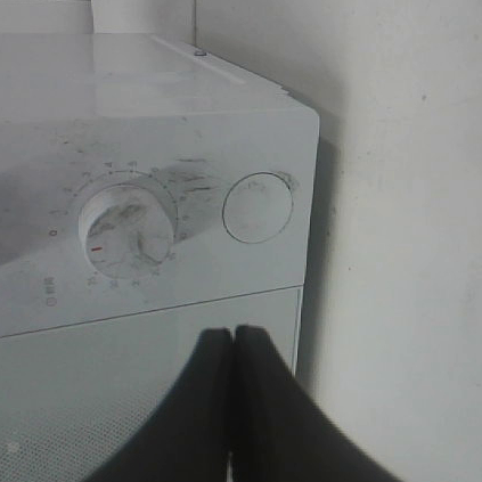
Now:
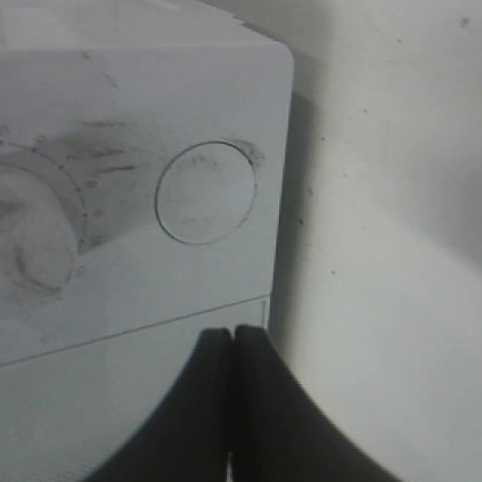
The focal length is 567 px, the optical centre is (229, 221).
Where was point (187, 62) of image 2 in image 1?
[246, 121]
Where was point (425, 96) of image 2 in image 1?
[401, 144]
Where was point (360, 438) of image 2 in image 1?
[366, 391]
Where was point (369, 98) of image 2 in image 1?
[370, 145]
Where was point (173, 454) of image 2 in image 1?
on the gripper
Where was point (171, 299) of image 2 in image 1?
[231, 281]
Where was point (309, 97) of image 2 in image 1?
[333, 142]
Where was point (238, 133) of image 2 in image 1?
[280, 167]
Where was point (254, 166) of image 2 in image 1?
[291, 190]
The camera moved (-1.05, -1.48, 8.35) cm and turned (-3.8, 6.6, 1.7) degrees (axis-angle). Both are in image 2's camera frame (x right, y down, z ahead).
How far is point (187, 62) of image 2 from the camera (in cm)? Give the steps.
Match in image 1: (246, 121)
Lens distortion: small
Corrected for the turn = (246, 121) rotated by (3.8, -6.6, -1.7) degrees = (177, 82)
Parallax in y = 82 - 62 = 20 px
Pixels from centre = 82 - 221 = -139 px
Depth = (focal length · move down - pixels from centre · move ahead) / parallax = (567 · (-1.48) - (-139) · 8.35) / 20 = (-839.16 - (-1160.65)) / 20 = 321.49 / 20 = 16.1 cm
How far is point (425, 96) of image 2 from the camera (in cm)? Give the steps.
Match in image 1: (401, 144)
Lens distortion: small
Corrected for the turn = (401, 144) rotated by (3.8, -6.6, -1.7) degrees = (330, 104)
Parallax in x = 330 - 425 = -95 px
Pixels from centre = 330 - 229 = 101 px
Depth = (focal length · move right - pixels from centre · move ahead) / parallax = (567 · (-1.05) - 101 · 8.35) / (-95) = (-595.35 - 843.35) / (-95) = -1438.7 / (-95) = 15.1 cm
